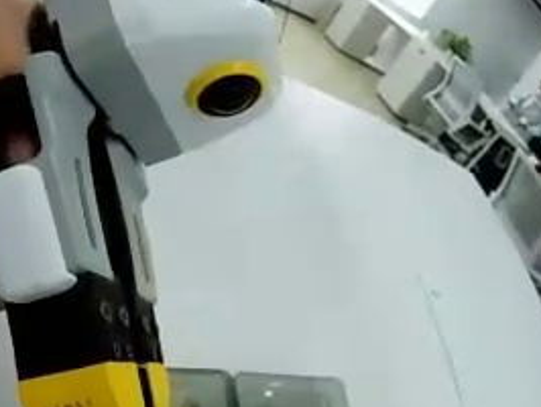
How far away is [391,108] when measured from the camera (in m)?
3.87

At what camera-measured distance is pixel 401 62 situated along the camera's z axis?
3.83 metres

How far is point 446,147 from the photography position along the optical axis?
3.66 m

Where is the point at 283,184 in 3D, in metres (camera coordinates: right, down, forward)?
(0.017, -0.025, 0.555)

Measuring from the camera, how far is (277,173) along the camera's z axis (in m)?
0.56

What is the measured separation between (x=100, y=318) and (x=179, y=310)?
0.834ft

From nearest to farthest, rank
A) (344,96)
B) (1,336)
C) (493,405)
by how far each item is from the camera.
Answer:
(1,336) → (493,405) → (344,96)

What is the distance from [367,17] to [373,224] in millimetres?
4399

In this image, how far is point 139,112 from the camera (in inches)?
5.32

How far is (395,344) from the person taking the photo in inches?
18.35

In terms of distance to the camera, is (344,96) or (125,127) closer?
(125,127)

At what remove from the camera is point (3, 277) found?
8.4cm

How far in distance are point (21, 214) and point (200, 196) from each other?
36.5 cm

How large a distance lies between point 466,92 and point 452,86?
0.446 ft

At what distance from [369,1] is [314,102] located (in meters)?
4.16

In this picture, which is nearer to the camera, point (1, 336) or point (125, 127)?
point (125, 127)

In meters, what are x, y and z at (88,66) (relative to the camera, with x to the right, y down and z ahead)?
(-0.047, -0.041, 0.110)

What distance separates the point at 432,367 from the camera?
0.48m

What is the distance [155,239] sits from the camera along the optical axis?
37.6 cm

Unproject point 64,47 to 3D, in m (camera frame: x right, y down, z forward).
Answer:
(-0.054, -0.047, 0.108)

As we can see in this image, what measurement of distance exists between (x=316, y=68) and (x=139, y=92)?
3.68 m

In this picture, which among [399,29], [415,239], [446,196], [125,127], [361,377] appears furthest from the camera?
[399,29]

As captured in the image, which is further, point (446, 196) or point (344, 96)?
point (344, 96)
